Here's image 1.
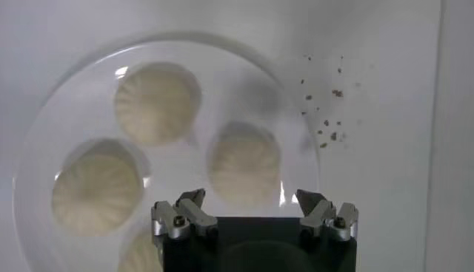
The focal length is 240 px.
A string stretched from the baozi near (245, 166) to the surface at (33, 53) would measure 0.262 meters.
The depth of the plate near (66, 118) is 0.250 meters.
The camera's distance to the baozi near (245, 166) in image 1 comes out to 0.295 meters.
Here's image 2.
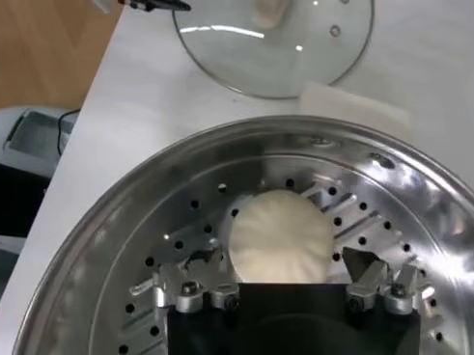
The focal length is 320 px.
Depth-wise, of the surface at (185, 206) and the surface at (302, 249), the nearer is the surface at (302, 249).
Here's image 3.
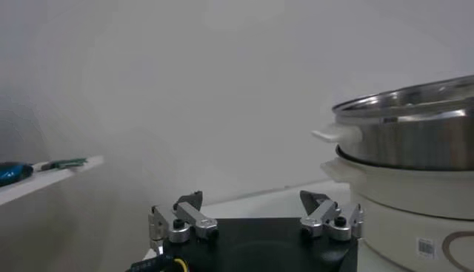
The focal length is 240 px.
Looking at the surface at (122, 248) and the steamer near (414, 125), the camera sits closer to the steamer near (414, 125).
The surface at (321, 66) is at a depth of 0.630 meters.
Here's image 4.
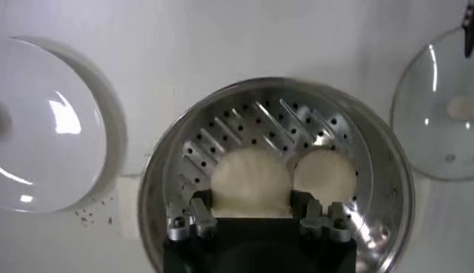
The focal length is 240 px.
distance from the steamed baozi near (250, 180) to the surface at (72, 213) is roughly 0.471 meters
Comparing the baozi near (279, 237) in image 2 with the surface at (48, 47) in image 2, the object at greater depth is the surface at (48, 47) in image 2.
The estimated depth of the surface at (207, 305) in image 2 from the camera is 0.148 meters.
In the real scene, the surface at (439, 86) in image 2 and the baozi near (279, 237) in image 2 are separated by 0.372 meters, point to point.
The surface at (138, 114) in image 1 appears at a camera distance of 0.229 meters.
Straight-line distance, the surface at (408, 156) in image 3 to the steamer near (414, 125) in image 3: 0.037 meters.
